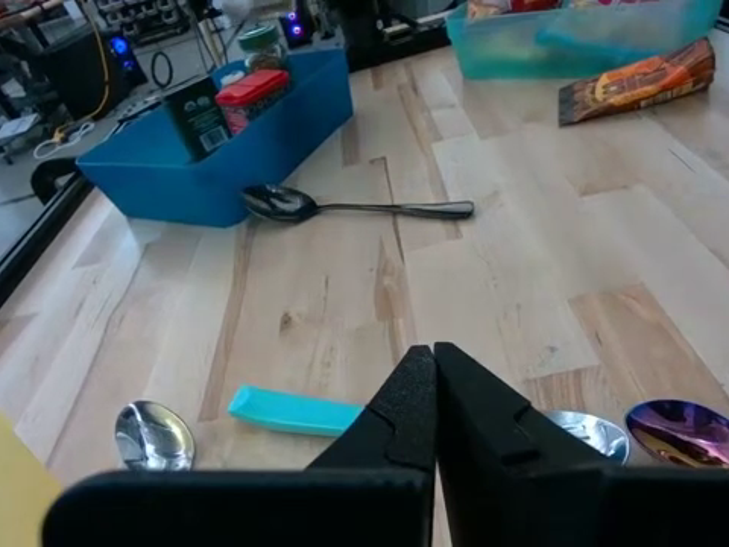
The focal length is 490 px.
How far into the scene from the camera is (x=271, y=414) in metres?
0.255

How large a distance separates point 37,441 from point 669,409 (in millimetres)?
343

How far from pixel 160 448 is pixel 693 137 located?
0.422 m

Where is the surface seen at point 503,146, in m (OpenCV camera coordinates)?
(0.124, -0.113, 0.432)

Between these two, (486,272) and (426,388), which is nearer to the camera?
(426,388)

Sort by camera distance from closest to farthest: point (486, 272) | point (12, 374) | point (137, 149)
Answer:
point (486, 272) < point (12, 374) < point (137, 149)

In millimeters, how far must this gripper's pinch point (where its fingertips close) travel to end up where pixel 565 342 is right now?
166

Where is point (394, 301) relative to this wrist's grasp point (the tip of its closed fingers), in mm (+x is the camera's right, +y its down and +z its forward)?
(4, -3, 198)

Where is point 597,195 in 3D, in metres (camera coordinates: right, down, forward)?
(0.167, -0.056, 0.344)

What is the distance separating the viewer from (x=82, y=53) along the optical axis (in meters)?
3.282

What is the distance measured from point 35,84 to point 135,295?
3.814m

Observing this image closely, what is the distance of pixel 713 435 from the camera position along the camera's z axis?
0.612 feet

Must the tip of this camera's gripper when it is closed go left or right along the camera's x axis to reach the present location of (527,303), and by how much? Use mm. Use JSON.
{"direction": "right", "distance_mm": 79}

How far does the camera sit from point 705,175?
0.327m

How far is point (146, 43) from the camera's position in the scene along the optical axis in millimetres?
4233

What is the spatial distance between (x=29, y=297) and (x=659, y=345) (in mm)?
489

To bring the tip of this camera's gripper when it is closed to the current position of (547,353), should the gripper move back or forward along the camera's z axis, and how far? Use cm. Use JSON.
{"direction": "forward", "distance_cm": 13.8}

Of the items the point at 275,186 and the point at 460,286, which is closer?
the point at 460,286

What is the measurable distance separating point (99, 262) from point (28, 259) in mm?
92

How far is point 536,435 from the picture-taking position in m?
0.064

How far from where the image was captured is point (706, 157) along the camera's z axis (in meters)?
0.343

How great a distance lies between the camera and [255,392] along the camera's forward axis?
26.6cm

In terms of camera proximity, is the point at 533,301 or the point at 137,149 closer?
the point at 533,301

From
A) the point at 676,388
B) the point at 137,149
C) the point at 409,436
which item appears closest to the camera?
the point at 409,436

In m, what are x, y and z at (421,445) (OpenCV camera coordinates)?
(0.007, 0.022, 0.063)

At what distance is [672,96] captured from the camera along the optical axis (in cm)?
41.1

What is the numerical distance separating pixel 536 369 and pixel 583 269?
0.083 metres
